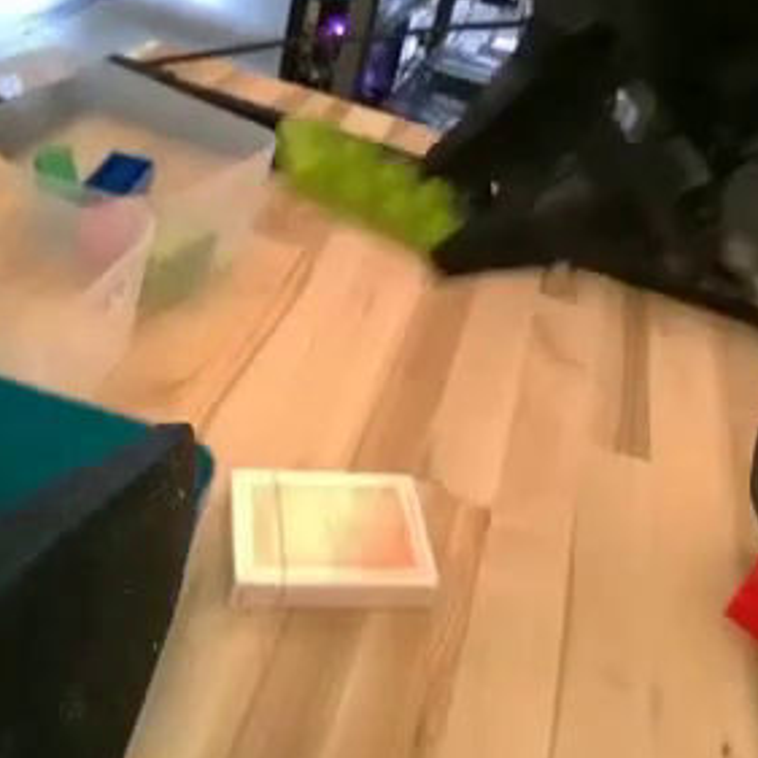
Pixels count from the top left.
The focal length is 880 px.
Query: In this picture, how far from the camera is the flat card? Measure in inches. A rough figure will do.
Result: Around 16in
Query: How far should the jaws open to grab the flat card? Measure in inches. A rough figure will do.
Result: Around 4in
